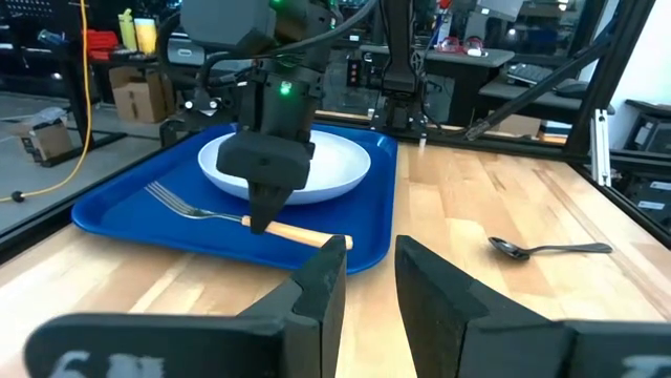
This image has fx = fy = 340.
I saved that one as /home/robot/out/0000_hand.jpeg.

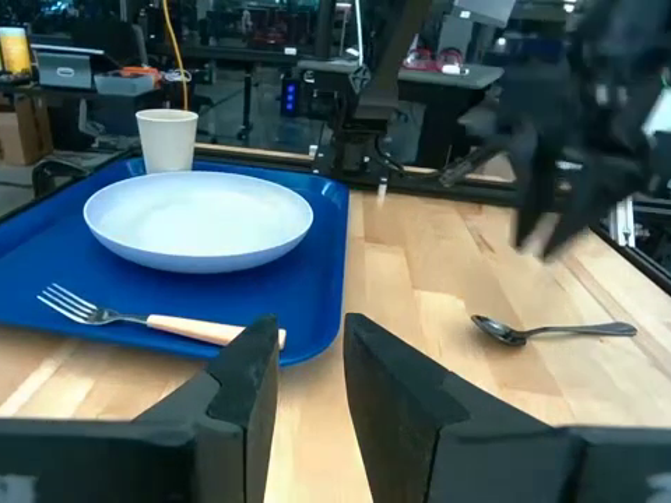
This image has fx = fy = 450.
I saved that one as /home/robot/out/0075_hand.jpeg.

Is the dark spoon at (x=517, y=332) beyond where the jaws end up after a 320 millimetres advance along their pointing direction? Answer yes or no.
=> No
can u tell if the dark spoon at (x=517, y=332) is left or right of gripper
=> Right
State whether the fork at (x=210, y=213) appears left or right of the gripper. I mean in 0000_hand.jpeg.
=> Left
